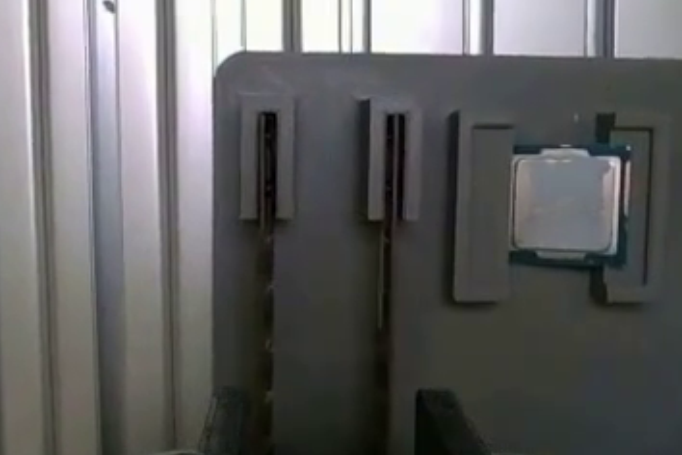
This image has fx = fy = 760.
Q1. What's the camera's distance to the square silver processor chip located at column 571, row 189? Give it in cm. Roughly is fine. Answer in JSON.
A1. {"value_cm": 23}

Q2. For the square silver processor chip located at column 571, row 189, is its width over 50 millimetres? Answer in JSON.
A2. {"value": false}

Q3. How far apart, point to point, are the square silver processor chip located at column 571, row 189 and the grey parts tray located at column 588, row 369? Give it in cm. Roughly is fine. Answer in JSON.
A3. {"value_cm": 6}

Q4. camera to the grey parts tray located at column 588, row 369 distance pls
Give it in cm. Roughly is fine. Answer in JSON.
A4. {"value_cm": 24}

